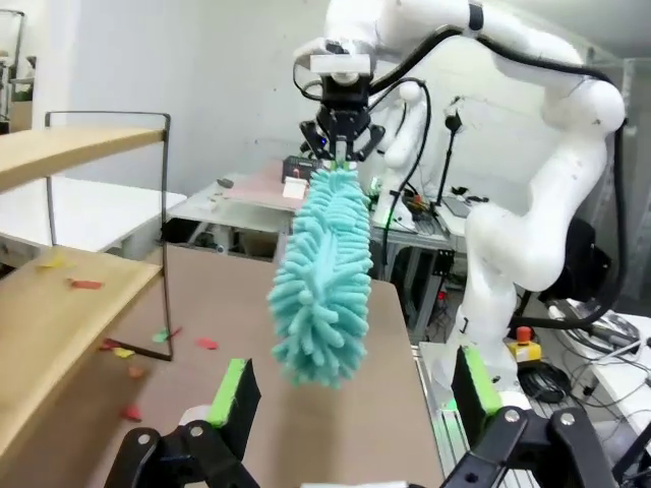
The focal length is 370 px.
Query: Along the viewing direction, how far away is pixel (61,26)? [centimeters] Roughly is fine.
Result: Along the camera's viewing axis, pixel (61,26) is 121 cm out.
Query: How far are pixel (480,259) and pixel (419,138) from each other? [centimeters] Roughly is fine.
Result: The actual distance between pixel (480,259) and pixel (419,138) is close to 112 cm.
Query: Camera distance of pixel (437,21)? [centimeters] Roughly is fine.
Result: The distance from the camera to pixel (437,21) comes out to 46 cm.
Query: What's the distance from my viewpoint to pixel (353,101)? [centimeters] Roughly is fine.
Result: From the viewpoint of this photo, pixel (353,101) is 50 cm away.
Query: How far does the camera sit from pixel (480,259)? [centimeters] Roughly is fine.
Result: From the viewpoint of this photo, pixel (480,259) is 69 cm away.
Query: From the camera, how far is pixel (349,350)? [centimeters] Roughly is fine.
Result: The scene depth at pixel (349,350) is 24 cm.
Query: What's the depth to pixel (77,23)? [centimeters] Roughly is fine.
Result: The depth of pixel (77,23) is 123 cm.
